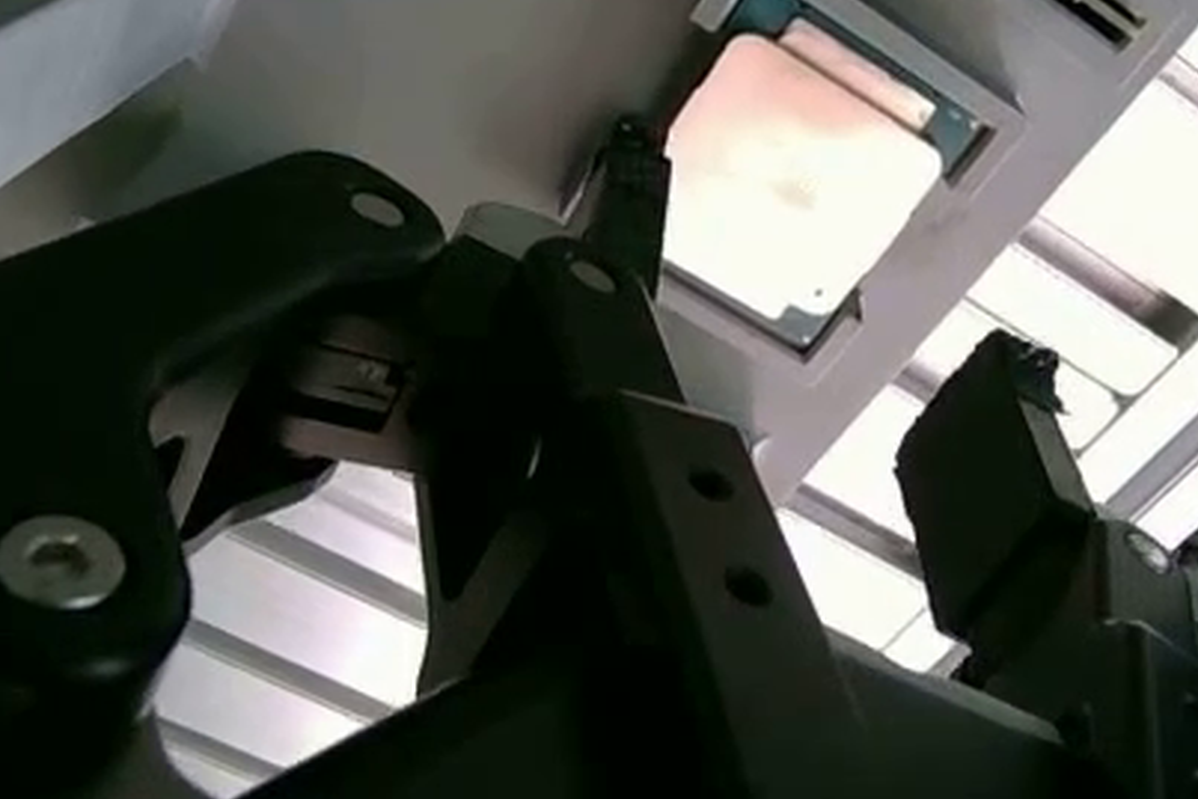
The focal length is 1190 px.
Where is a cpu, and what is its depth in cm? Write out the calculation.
Position in the image: (801, 185)
Edge pixels: (684, 111), (875, 263)
Apparent size = sqrt((875 - 684)^2 + (263 - 111)^2) = 244 px
Actual size: about 4.3 cm
Depth = focal length * actual size / apparent size = 1190 * 4.3 / 244 = 21.0 cm
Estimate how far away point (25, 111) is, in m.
0.150
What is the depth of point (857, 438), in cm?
25.8
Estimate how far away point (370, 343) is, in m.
0.104
